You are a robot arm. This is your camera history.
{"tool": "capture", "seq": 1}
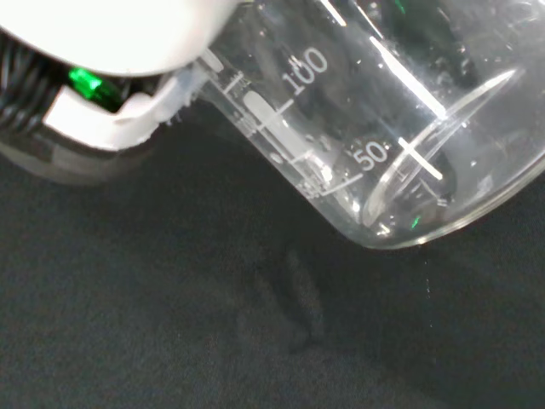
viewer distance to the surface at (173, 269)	251 millimetres.
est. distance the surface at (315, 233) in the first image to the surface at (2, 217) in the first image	155 millimetres.
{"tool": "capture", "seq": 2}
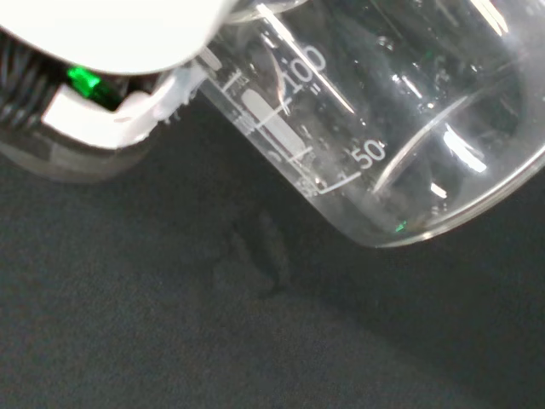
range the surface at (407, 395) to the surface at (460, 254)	85 millimetres.
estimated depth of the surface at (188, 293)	278 millimetres.
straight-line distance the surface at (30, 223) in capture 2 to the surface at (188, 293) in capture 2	88 millimetres.
